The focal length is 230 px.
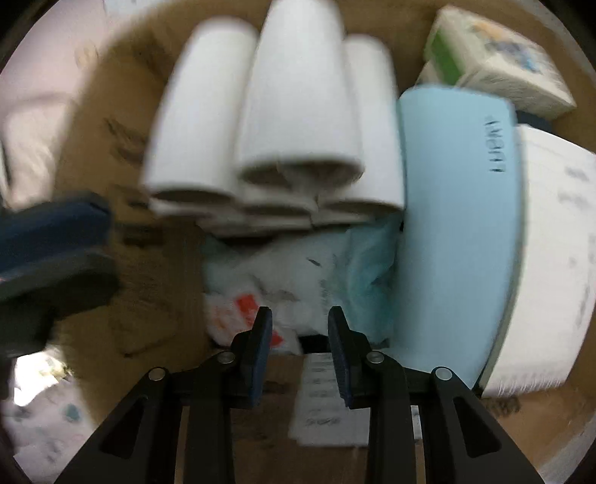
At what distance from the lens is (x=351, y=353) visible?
0.250ft

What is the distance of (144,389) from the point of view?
0.167 feet

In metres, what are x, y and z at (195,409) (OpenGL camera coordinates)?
(-0.028, -0.046, -0.047)

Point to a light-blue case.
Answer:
[456,243]

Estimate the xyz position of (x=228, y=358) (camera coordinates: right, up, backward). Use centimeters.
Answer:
(-2.4, -4.1, -7.2)

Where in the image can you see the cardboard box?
(118,155)

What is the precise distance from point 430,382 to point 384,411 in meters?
0.025

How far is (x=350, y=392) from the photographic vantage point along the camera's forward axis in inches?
2.46

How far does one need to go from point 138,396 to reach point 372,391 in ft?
0.246

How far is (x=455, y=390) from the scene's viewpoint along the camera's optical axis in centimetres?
4.9

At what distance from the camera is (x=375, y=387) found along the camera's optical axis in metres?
0.061

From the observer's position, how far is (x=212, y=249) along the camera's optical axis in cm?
19.9

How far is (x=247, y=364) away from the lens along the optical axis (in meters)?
0.071

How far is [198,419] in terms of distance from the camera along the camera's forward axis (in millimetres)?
44

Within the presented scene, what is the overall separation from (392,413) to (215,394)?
50mm

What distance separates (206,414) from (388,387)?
0.053 m
